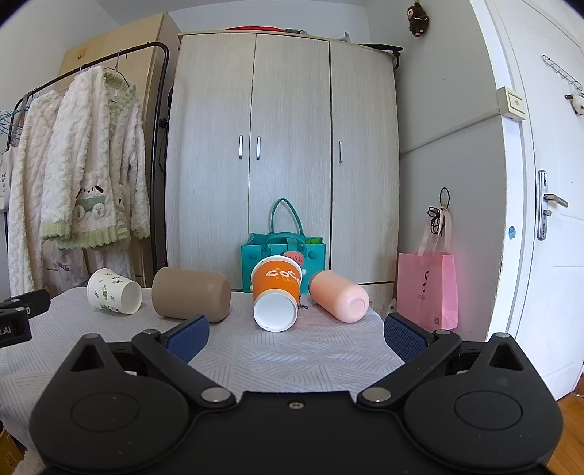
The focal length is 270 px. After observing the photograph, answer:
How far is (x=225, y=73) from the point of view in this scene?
37.92 inches

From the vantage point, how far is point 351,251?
3.935 ft

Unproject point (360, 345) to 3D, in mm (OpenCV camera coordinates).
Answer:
(84, 115, 323)

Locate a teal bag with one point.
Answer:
[280, 249]

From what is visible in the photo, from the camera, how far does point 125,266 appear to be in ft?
3.300

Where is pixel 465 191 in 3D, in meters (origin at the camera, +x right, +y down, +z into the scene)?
(0.571, -0.210, 0.761)

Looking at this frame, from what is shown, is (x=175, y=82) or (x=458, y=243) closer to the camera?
(x=458, y=243)

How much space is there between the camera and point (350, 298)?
1.240ft

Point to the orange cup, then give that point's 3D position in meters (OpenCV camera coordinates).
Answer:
[276, 294], at (-0.022, 0.052, 0.349)

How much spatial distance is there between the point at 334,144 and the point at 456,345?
115.8 centimetres

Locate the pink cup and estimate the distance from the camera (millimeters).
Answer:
(339, 295), 383 millimeters

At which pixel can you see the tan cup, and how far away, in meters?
(190, 293), 0.353 meters

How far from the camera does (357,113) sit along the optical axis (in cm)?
110.4

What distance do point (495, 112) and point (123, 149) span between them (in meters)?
1.274

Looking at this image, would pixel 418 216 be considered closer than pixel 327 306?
No

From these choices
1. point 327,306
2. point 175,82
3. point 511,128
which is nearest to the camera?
point 327,306

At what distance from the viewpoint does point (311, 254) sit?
3.097ft

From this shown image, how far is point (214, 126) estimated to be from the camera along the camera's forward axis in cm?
100.0

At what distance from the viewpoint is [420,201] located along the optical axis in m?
1.070

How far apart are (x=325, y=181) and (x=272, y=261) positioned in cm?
76.3

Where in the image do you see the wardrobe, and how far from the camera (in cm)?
(284,145), 107.0 cm

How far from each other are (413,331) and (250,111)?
1138 millimetres
